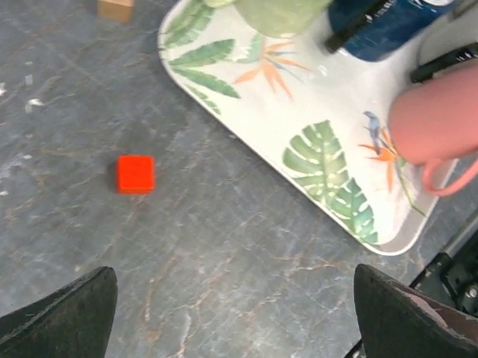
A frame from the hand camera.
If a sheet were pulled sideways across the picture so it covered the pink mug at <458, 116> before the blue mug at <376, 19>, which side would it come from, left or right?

Right.

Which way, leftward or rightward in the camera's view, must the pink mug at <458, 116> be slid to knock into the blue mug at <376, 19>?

Leftward.

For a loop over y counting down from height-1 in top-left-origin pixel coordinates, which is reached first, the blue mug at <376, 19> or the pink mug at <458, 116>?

The pink mug.

